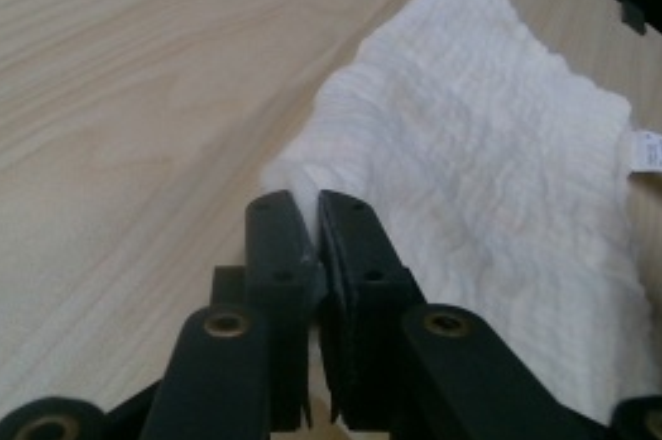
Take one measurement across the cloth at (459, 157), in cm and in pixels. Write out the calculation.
True size ~ 14.7 cm
Edge pixels: (355, 61), (648, 330)
Size in the image = sqrt((648 - 355)**2 + (330 - 61)**2) = 398 px
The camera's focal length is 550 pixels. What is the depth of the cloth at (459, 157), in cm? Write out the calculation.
Depth = focal length * true size / size in the image = 550 * 14.7 / 398 = 20.3 cm
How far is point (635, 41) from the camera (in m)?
0.401
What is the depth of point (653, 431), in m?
0.055
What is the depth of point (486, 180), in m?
0.209
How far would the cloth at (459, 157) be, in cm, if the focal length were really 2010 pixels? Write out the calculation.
Depth = focal length * true size / size in the image = 2010 * 14.7 / 398 = 74.2 cm
